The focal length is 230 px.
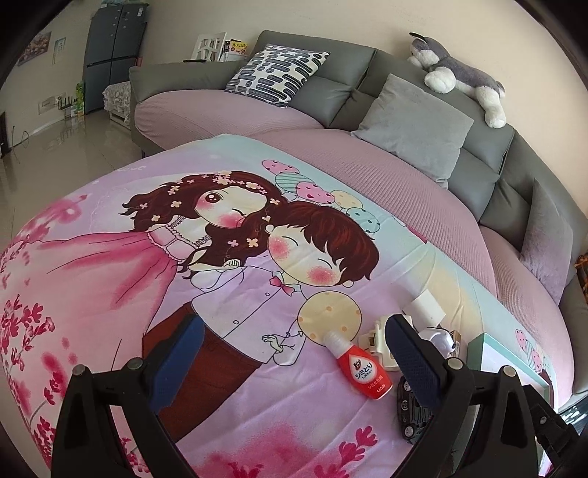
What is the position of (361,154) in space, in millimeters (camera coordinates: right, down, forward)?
(197, -286, 588)

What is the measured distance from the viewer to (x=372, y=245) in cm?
29.3

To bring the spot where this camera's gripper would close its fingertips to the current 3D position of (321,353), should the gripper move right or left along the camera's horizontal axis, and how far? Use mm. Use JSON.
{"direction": "right", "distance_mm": 25}

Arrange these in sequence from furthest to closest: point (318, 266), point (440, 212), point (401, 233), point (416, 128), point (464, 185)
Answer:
point (464, 185), point (416, 128), point (440, 212), point (401, 233), point (318, 266)

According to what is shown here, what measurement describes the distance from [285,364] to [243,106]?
0.88 metres

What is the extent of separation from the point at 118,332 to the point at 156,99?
1075mm

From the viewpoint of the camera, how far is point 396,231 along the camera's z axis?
13.45 inches

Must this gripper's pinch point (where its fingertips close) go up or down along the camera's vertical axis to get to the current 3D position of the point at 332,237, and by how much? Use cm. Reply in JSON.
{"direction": "up", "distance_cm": 5.4}

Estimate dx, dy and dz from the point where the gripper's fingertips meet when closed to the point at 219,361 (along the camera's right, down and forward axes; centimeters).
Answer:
(-5.6, 4.8, 2.2)

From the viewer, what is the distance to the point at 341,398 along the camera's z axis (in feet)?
0.51

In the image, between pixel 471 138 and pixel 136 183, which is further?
pixel 471 138

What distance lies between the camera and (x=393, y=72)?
712mm

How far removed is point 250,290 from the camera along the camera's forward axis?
8.11 inches

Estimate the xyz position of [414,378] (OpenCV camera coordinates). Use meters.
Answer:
(0.051, 0.052, 0.074)

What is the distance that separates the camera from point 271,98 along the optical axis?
813 mm

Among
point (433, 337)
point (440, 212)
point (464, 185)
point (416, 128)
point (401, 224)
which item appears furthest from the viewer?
point (464, 185)

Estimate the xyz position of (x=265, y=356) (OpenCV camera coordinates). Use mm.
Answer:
(-22, 82, 166)

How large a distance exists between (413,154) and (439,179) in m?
0.13

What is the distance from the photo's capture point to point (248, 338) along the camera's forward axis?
6.82 inches

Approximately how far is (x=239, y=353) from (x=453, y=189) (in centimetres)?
92.8

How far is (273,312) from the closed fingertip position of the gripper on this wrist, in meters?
0.07

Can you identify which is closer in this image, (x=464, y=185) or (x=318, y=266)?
(x=318, y=266)

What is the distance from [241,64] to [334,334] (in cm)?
150.2

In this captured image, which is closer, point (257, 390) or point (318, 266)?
point (257, 390)

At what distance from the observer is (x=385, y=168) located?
0.56m

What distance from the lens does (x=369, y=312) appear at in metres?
0.22

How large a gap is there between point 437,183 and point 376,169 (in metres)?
0.32
